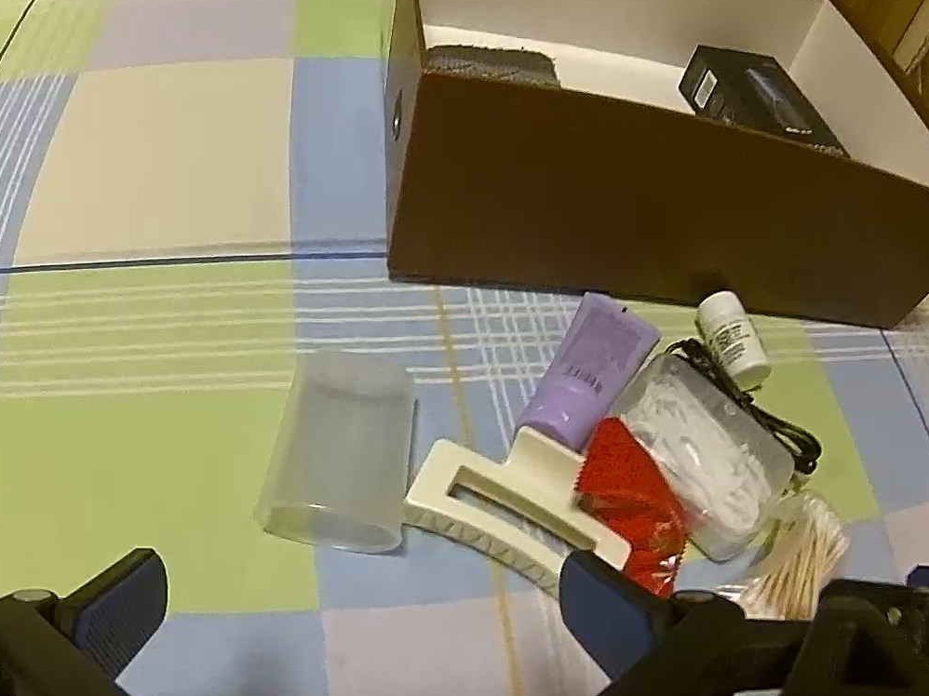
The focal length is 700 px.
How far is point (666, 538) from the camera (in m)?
0.24
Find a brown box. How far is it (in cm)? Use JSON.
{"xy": [592, 180], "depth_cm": 27.3}
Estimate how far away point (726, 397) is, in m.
0.28
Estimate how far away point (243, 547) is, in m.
0.26
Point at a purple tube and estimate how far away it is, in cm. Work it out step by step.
Position in the image: (602, 348)
Edges: (553, 357), (619, 392)
Size in pixels = √((619 - 553)² + (392 - 357)²) = 75 px
Actual size ≈ 3.3 cm
Distance = focal length · actual size / size in pixels = 700 · 3.3 / 75 = 30.8 cm
